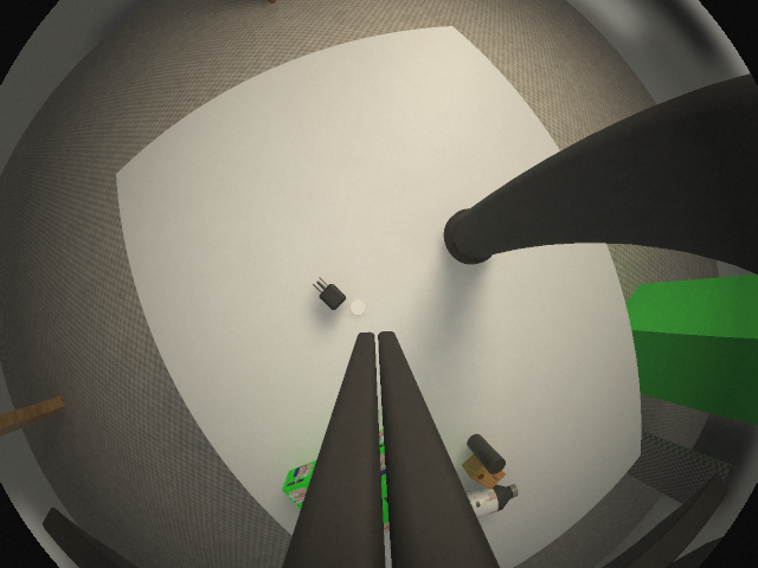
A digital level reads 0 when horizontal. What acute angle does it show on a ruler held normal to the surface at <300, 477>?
1 deg
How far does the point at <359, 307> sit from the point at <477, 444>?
30.4 cm
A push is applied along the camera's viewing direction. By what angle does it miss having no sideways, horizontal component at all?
6 deg
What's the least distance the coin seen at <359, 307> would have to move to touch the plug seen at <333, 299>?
1.1 cm
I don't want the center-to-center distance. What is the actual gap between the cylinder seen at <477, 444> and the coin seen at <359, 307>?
29.3 cm
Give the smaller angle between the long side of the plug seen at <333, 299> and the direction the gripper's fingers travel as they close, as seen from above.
46 deg
